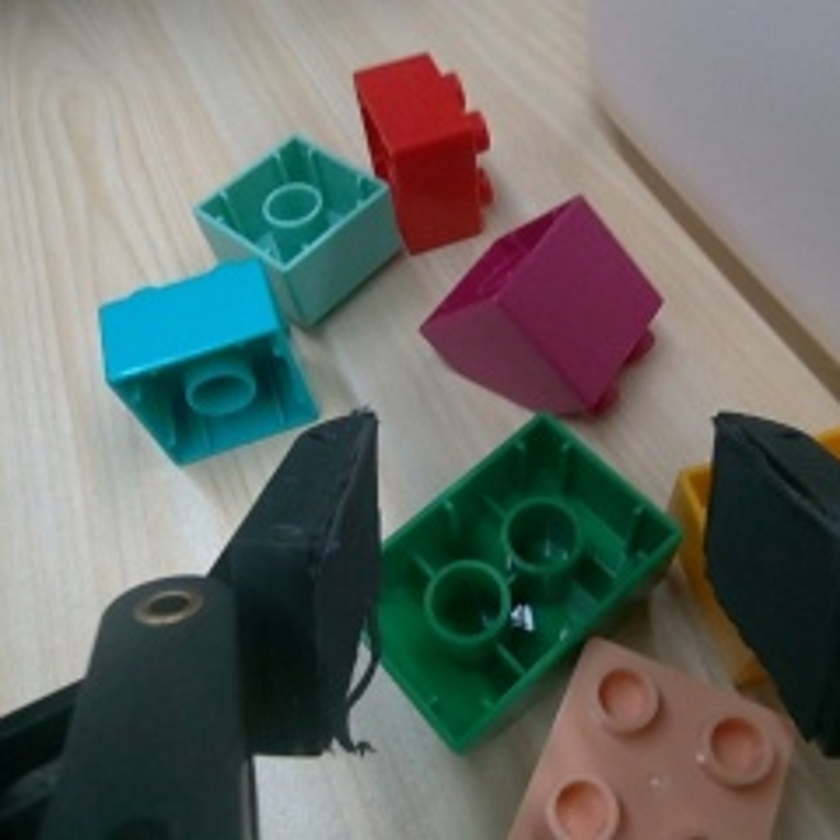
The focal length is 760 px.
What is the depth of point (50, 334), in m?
0.179
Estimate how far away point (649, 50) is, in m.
0.162
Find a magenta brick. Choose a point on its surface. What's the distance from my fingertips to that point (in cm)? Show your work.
Where the fingertips would meet: pixel (538, 462), depth: about 11.2 cm
Magenta brick: pixel (537, 323), depth: about 13.9 cm
Ahead = object depth - fingertip depth = 13.9 - 11.2 = 2.7 cm
Right of the fingertips: about 0.2 cm
Down from the fingertips: about -2.4 cm
Distance = sqrt(ahead^2 + right^2 + down^2) = sqrt(2.7^2 + 0.2^2 + (-2.4)^2) = 3.6 cm
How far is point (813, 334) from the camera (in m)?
0.150
